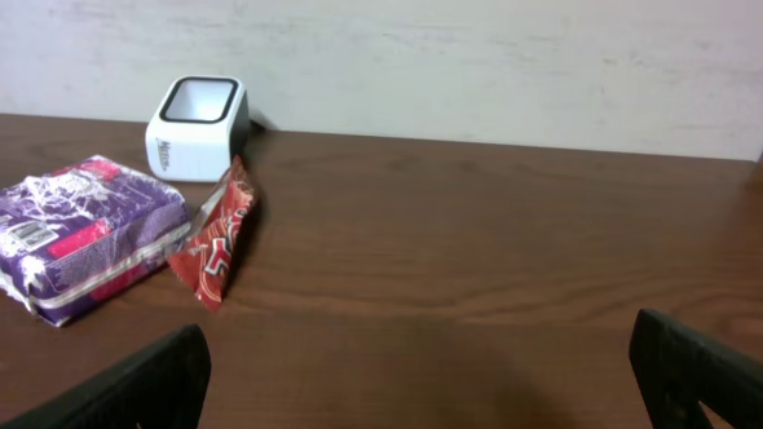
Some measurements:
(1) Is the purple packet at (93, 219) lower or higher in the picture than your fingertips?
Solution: The purple packet at (93, 219) is higher in the picture.
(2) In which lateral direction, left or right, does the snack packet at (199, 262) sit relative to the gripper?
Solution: Left!
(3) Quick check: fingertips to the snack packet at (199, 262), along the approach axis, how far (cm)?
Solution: About 19.6 centimetres, forward only.
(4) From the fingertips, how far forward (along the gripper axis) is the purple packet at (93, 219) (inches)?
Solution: Approx. 7.7 inches.
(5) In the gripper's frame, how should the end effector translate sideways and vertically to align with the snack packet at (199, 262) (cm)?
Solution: It's 16.1 centimetres to the left and 10.2 centimetres down.
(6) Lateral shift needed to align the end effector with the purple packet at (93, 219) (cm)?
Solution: 23.2 centimetres to the left, more or less.
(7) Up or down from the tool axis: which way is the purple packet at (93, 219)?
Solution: Move down.
